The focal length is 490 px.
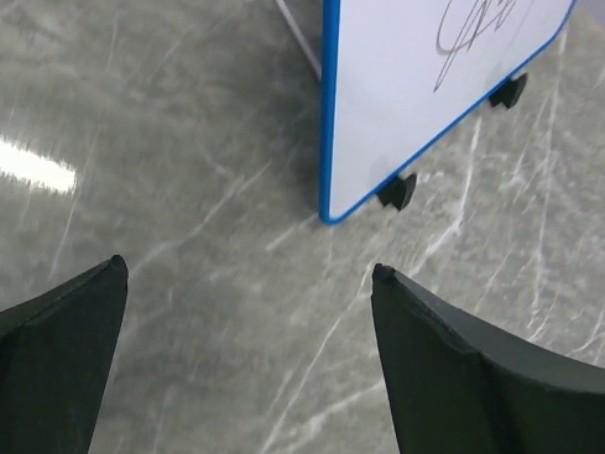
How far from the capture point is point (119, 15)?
265mm

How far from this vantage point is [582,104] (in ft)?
1.63

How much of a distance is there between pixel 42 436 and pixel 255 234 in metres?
0.23

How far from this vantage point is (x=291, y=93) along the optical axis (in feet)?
1.07

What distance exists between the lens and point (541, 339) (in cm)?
47.5

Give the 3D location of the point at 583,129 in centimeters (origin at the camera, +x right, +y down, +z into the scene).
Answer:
(27.9, -9.8, 49.9)

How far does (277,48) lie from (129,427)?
254 mm

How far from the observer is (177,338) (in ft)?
0.95

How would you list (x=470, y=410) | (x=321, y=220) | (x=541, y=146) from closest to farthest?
1. (x=470, y=410)
2. (x=321, y=220)
3. (x=541, y=146)

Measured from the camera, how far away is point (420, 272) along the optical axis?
39.0 cm

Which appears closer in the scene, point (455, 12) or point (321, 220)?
point (455, 12)

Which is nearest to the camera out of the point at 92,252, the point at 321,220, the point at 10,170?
the point at 10,170

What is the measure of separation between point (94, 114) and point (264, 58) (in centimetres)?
11.5

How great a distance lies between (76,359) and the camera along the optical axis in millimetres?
109

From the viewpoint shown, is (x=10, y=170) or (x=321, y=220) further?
(x=321, y=220)

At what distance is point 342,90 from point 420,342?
0.15 meters

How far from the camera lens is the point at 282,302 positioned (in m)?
0.33

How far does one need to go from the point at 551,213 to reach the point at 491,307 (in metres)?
0.12

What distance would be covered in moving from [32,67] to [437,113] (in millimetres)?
252

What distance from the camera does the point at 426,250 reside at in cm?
39.4

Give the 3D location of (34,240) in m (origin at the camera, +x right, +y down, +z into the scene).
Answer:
(-0.143, 0.007, 0.247)

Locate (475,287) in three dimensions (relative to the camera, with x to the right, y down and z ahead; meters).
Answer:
(0.147, 0.052, 0.425)
